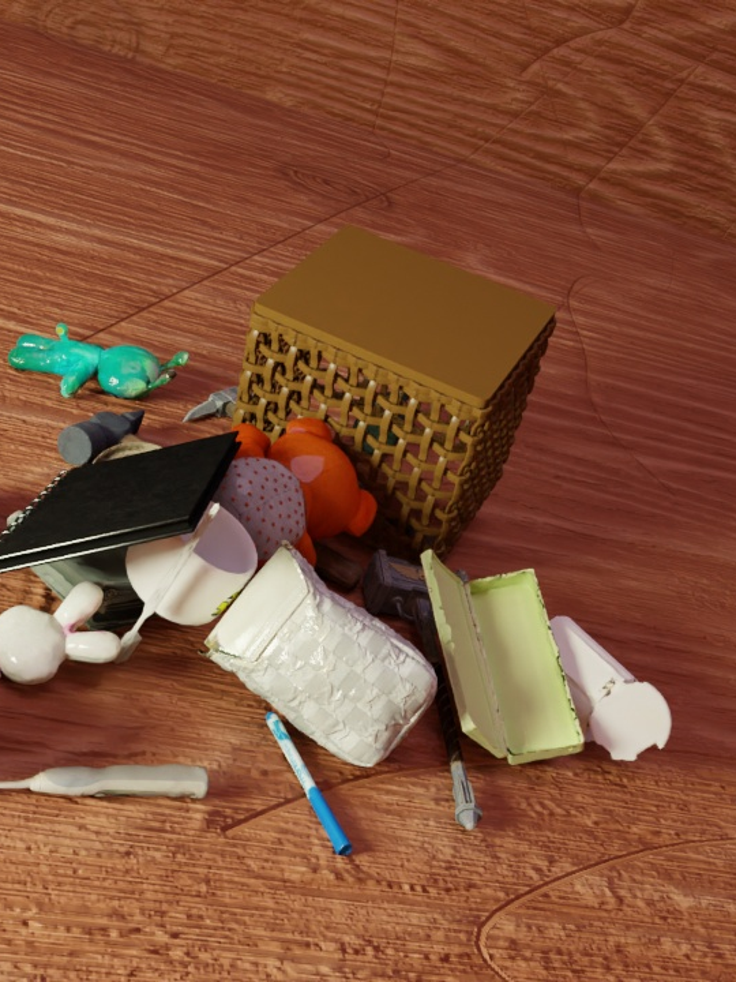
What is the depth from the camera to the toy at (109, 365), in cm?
138.3
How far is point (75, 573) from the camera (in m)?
1.032
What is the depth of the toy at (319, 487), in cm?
115.8
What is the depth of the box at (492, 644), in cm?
108.4
